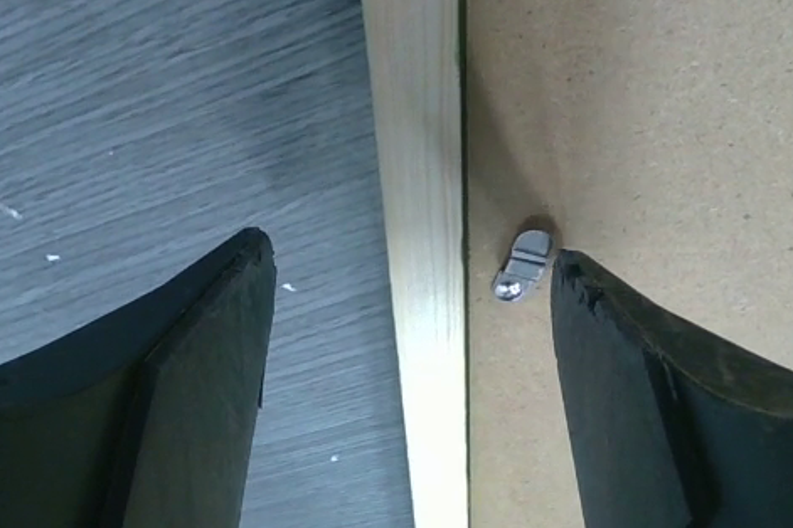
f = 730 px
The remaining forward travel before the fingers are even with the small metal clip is 0.005 m.
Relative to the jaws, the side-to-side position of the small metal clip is 0.025 m right.
